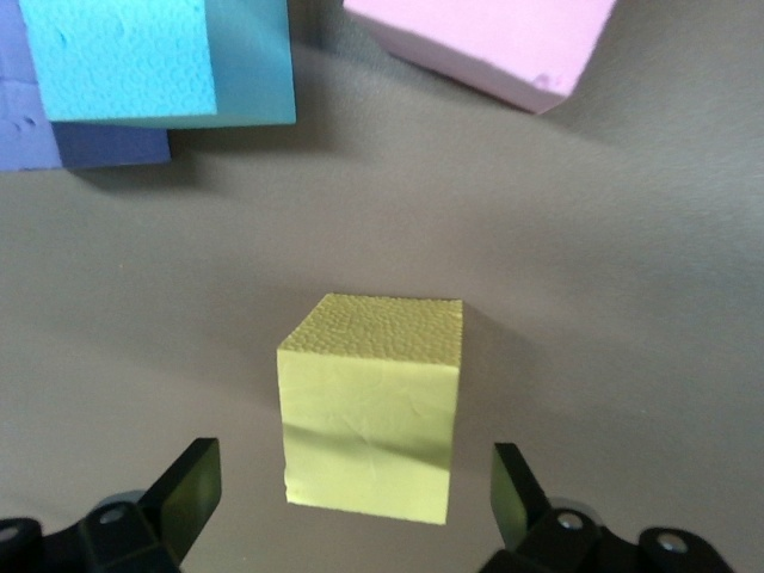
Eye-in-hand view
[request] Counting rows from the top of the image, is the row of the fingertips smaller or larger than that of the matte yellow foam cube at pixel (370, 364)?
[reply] Larger.
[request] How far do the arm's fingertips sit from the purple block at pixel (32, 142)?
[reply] 15.2cm.
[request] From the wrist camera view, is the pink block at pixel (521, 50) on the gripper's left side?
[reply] No.
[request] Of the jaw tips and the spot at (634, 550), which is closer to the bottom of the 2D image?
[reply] The spot at (634, 550).
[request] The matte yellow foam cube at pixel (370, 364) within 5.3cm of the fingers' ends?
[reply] Yes.
